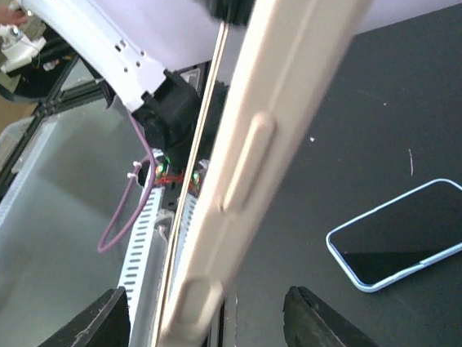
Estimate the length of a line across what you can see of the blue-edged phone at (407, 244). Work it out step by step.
Actual size ≈ 8.0 cm
Edge pixels: (387, 202), (419, 269)
Size in pixels = √((419 - 387)² + (269 - 202)²) = 74 px
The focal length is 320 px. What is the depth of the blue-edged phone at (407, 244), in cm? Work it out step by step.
Depth = focal length · actual size / size in pixels = 320 · 8.0 / 74 = 34.6 cm
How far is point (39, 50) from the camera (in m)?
1.247
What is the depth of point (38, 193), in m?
0.672
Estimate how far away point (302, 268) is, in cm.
36.1
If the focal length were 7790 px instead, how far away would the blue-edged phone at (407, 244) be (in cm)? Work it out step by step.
Depth = focal length · actual size / size in pixels = 7790 · 8.0 / 74 = 842.2 cm
